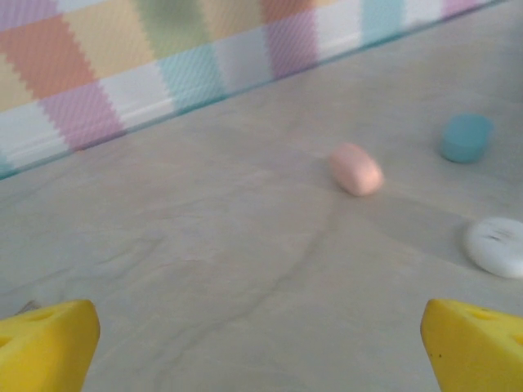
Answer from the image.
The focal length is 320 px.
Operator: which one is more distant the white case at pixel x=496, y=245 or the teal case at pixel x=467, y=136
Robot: The teal case.
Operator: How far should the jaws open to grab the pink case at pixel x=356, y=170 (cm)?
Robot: 5.6 centimeters.
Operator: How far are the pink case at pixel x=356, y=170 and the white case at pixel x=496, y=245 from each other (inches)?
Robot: 4.8 inches.
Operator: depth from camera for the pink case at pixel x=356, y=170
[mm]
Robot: 291 millimeters.
